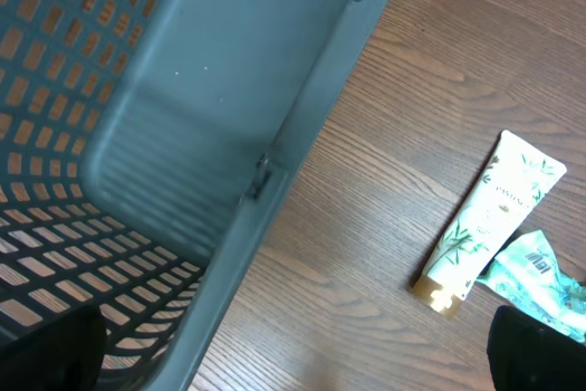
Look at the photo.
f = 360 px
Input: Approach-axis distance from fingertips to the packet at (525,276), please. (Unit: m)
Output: Estimated 0.233 m.
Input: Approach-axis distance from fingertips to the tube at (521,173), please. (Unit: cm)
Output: About 29.2 cm, forward only.
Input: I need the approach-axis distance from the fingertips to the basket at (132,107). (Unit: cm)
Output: Looks like 39.5 cm.
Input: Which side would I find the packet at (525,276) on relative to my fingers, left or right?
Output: For the packet at (525,276), it's right.
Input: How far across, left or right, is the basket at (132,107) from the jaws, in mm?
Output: 206 mm to the left to line up with the basket at (132,107).
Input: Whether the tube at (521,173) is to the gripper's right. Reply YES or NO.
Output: YES.
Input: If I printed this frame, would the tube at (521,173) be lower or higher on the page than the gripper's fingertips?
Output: In the frame, the tube at (521,173) appears higher than the gripper's fingertips.
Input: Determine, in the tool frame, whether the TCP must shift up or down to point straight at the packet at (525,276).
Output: In the gripper's own frame, pointing straight at the packet at (525,276) requires the gripper to move down.
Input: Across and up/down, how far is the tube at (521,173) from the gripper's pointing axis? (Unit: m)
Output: Aligning the claw with the tube at (521,173) in the gripper frame takes 0.249 m to the right and 0.076 m down.
